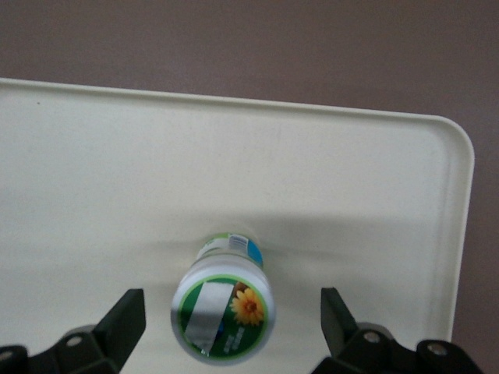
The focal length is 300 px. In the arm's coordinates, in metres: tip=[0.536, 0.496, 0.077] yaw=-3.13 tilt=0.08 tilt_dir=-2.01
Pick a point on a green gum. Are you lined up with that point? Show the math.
Green gum: at (224, 319)
Spot straight below the gripper: (234, 290)
Offset right in the picture ≈ -0.005 m
Offset up in the picture ≈ -0.012 m
Picture right, in the arm's axes = (cos(yaw), sin(yaw)) = (cos(-3.13), sin(-3.13)) = (-1.000, -0.012)
Picture up, in the arm's axes = (-sin(yaw), cos(yaw)) = (0.012, -1.000)
Move = offset right × picture right + offset up × picture up = -0.005 × (-1.000, -0.012) + (-0.012) × (0.012, -1.000) = (0.005, 0.012) m
Target = tip + move = (0.536, 0.496) + (0.005, 0.012) = (0.541, 0.508) m
Distance to move = √(0.005² + 0.012²) = 0.013 m
Lined up (within 0.02 m)? 0.013 < 0.02, so yes
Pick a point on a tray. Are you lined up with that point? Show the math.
Tray: at (94, 157)
Spot straight below the gripper: (234, 290)
Offset right in the picture ≈ -0.106 m
Offset up in the picture ≈ 0.074 m
Picture right, in the arm's axes = (cos(yaw), sin(yaw)) = (cos(-3.13), sin(-3.13)) = (-1.000, -0.012)
Picture up, in the arm's axes = (-sin(yaw), cos(yaw)) = (0.012, -1.000)
Move = offset right × picture right + offset up × picture up = -0.106 × (-1.000, -0.012) + 0.074 × (0.012, -1.000) = (0.107, -0.073) m
Target = tip + move = (0.536, 0.496) + (0.107, -0.073) = (0.643, 0.423) m
Distance to move = √(0.107² + (-0.073)²) = 0.130 m
Lined up (within 0.02 m)? 0.130 ≥ 0.02, so no
